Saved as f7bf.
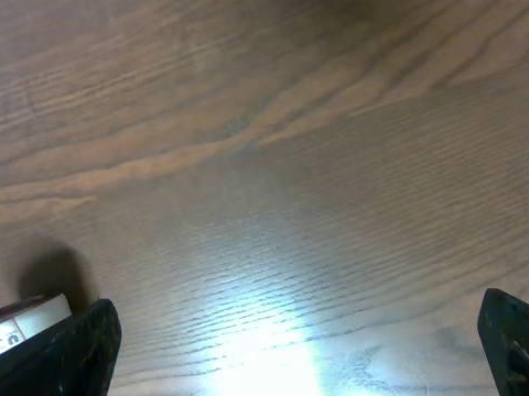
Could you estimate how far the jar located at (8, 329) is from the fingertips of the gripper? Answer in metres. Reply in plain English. Distance from the fingertips to the jar located at (8, 329): 0.243 m.
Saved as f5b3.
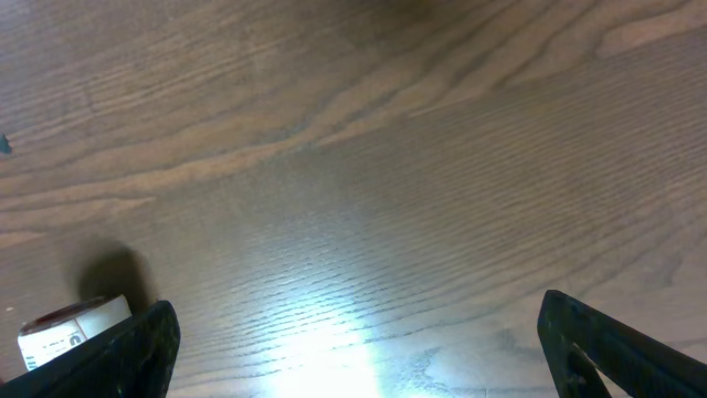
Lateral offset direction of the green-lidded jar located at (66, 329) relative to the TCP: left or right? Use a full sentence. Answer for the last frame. Relative to the end effector, the green-lidded jar located at (66, 329) falls on the left.
